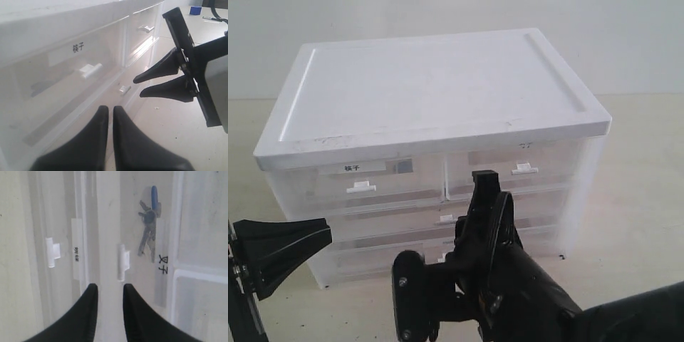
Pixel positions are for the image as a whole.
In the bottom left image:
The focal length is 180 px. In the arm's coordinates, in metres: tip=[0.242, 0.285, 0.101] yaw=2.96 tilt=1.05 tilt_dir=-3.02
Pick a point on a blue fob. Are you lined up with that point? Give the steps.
Blue fob: at (154, 197)
Spot straight below the gripper: (16, 273)
Gap right in the picture: about 0.042 m
Gap up in the picture: about 0.072 m
Picture right, in the arm's axes = (cos(yaw), sin(yaw)) = (cos(2.96), sin(2.96)) = (-0.984, 0.181)
Picture up, in the arm's axes = (-sin(yaw), cos(yaw)) = (-0.181, -0.984)
Move = gap right * picture right + gap up * picture up = 0.042 * (-0.984, 0.181) + 0.072 * (-0.181, -0.984) = (-0.054, -0.063) m
New position = tip + move = (0.242, 0.285) + (-0.054, -0.063) = (0.188, 0.222) m
Length of the move = sqrt((-0.054)^2 + (-0.063)^2) = 0.083 m
Lined up (within 0.02 m)? 0.083 >= 0.02, so no
